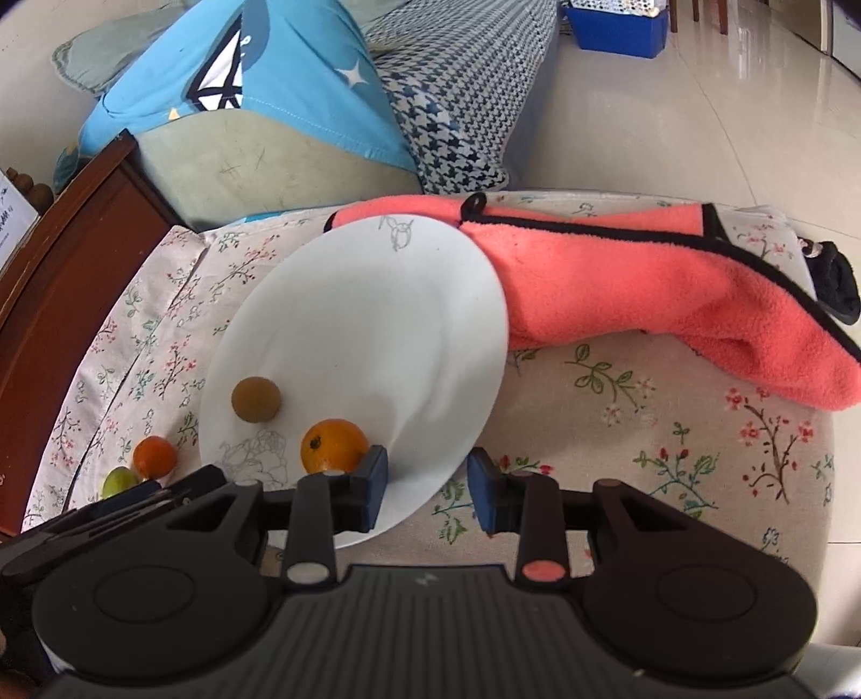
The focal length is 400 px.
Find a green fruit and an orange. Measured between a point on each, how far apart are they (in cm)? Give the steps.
Green fruit: at (121, 479), depth ≈ 22.3 cm
Orange: at (333, 445), depth ≈ 14.9 cm
Gap across the image ≈ 19.5 cm
Depth gap = 22.3 - 14.9 = 7.4 cm
Total distance = √(gap across the image² + depth gap²) = √(19.5² + 7.4²) = 20.9 cm
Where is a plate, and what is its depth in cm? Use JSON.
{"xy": [381, 326], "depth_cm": 21.9}
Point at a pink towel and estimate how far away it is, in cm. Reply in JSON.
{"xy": [662, 270], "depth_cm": 14.1}
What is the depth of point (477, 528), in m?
0.159
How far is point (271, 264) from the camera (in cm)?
32.9
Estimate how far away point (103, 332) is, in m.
0.325
